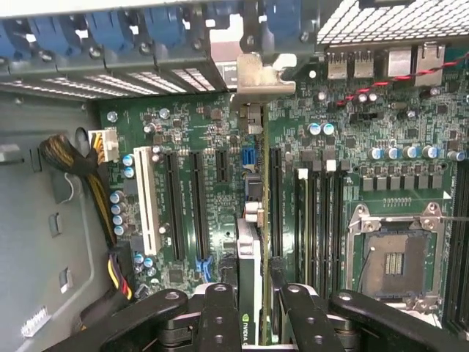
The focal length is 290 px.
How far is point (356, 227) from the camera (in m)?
0.231
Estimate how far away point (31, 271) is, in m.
0.161
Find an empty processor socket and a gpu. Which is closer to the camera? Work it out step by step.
Empty processor socket: at (396, 257), depth ≈ 23.4 cm
Gpu: at (249, 257), depth ≈ 13.9 cm
Depths: 13.9 < 23.4
Answer: gpu
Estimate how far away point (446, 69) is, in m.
0.209
